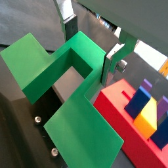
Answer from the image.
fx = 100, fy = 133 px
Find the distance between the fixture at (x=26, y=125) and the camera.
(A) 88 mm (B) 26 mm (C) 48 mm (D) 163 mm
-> D
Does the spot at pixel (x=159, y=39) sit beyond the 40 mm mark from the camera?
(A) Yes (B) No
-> A
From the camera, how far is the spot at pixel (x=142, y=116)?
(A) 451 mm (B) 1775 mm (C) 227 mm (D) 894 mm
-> C
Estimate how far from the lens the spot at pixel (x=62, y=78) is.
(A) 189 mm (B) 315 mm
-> B
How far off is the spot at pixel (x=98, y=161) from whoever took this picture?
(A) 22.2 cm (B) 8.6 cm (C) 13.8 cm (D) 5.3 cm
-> B
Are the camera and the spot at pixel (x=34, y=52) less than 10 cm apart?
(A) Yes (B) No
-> B
